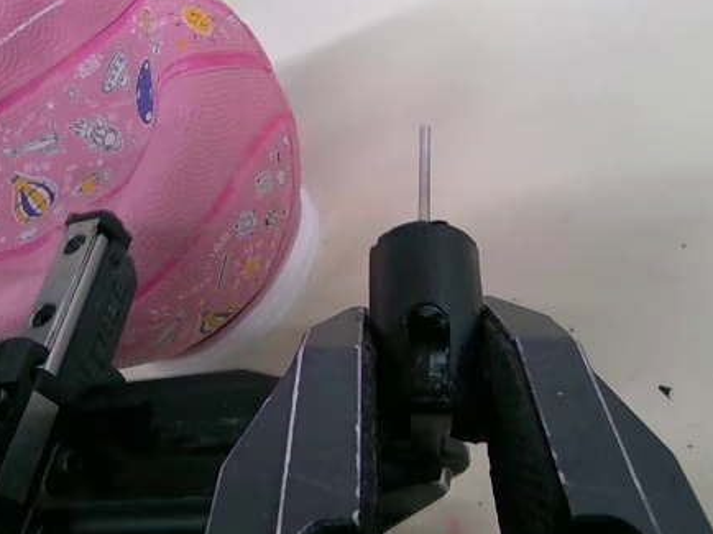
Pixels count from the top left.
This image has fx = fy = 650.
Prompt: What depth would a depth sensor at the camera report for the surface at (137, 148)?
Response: 23.1 centimeters.

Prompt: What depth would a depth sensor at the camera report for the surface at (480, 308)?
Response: 9.4 centimeters.

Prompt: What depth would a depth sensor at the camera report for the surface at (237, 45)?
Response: 23.0 centimeters.

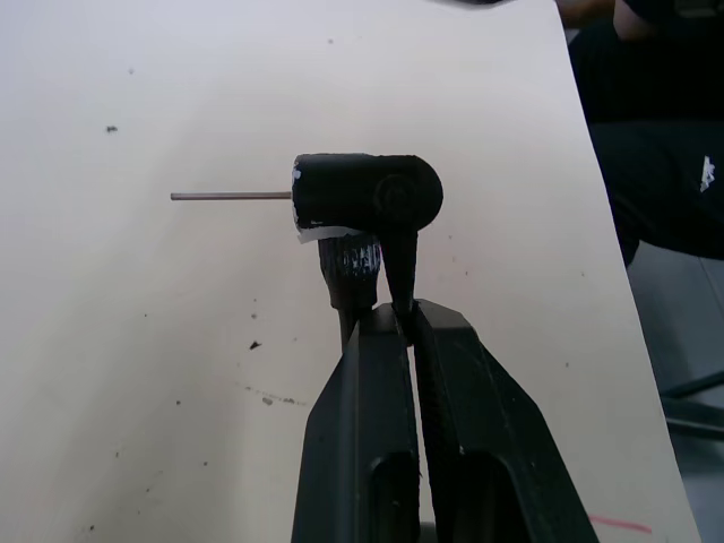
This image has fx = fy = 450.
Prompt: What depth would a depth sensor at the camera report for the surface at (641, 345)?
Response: 20.8 centimeters.

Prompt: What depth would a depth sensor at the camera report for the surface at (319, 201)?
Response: 8.7 centimeters.

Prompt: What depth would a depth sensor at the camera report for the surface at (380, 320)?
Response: 9.0 centimeters.

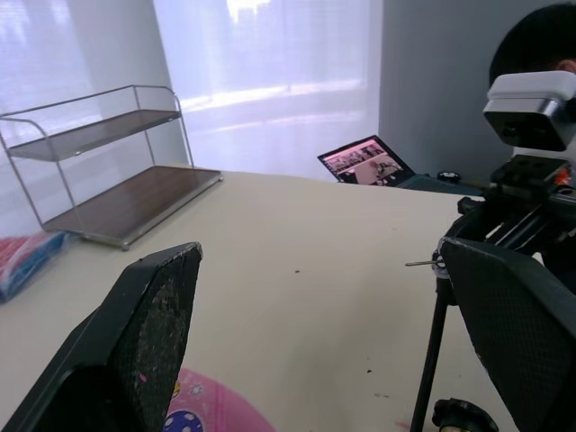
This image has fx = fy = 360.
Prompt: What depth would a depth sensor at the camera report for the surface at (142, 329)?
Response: 6.4 centimeters.

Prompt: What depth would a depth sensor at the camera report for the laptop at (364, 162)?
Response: 108.3 centimeters.

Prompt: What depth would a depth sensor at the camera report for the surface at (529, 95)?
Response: 20.2 centimeters.

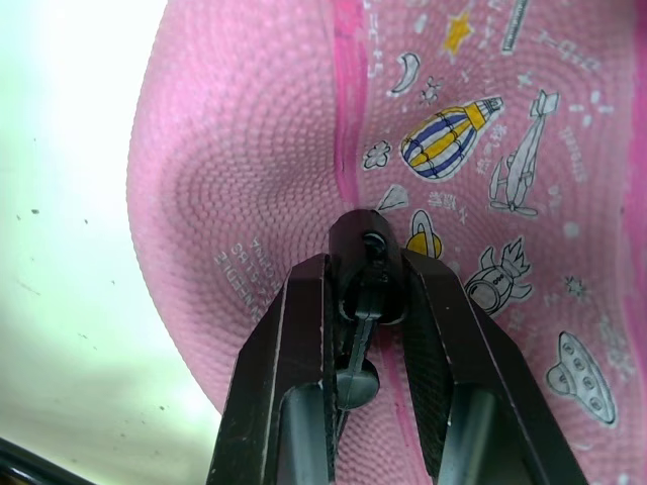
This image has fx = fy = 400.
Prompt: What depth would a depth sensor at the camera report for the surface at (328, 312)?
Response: 7.4 centimeters.

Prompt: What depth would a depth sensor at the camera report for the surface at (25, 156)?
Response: 12.8 centimeters.

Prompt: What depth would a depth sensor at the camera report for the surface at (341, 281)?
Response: 8.1 centimeters.

